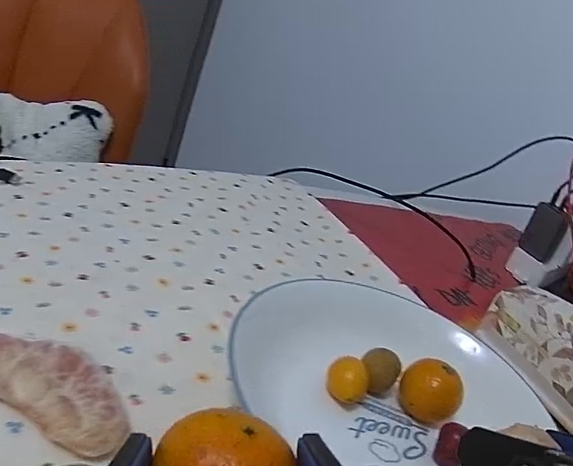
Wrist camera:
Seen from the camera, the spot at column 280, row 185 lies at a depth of 61.1 cm.
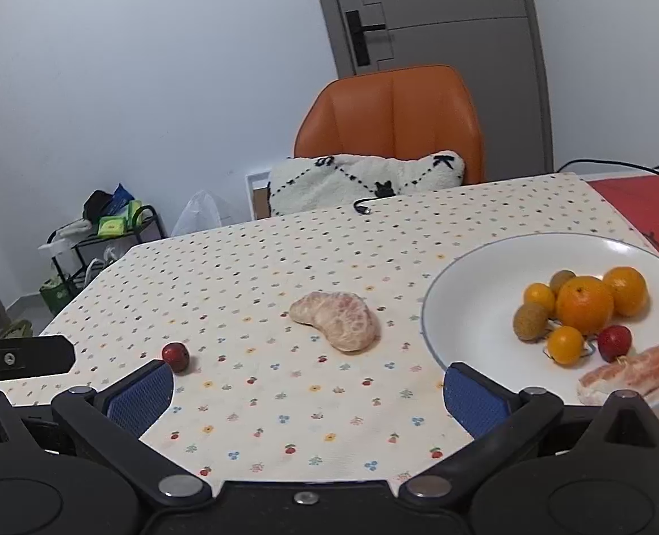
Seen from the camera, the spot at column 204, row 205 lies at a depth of 170.5 cm.
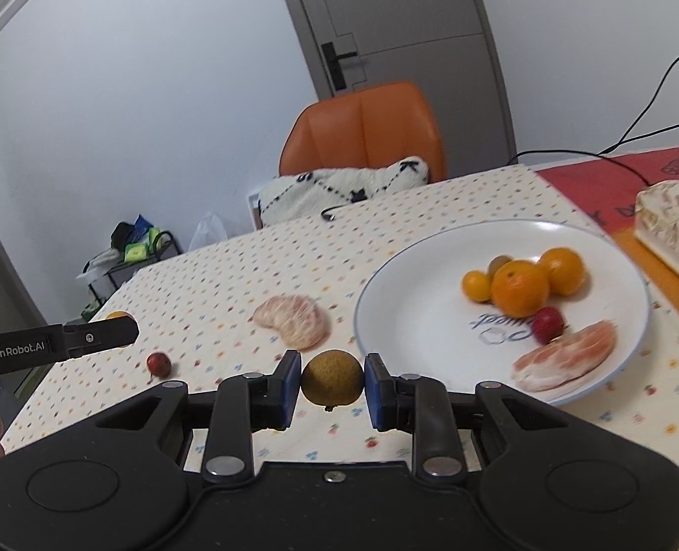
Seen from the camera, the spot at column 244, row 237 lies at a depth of 60.8 cm.
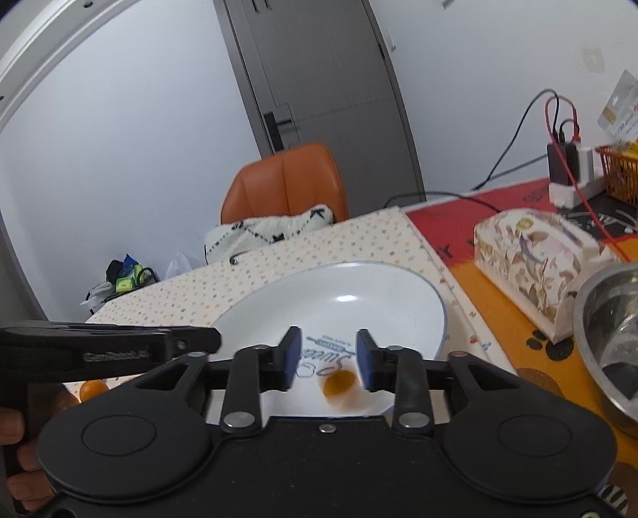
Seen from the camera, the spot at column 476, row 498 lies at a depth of 3.2 cm.
